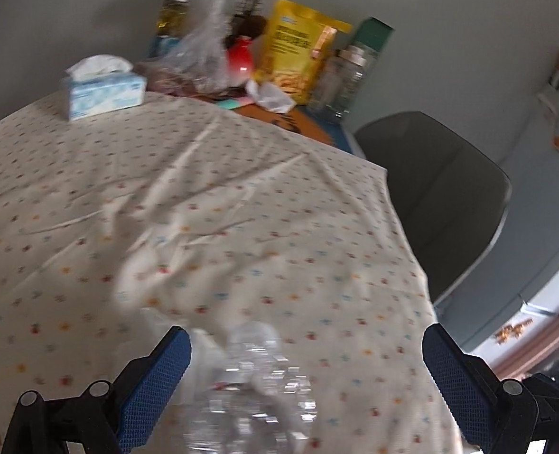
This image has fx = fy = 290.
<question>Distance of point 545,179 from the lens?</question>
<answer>72.4 cm.</answer>
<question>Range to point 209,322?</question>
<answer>20.1 cm.</answer>
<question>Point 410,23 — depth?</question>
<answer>73.5 cm.</answer>
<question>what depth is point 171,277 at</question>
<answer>21.8 cm.</answer>
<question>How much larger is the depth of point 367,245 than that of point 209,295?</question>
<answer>13.1 cm.</answer>
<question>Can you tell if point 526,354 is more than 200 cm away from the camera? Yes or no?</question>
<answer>No.</answer>
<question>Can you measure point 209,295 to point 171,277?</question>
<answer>3.4 cm.</answer>
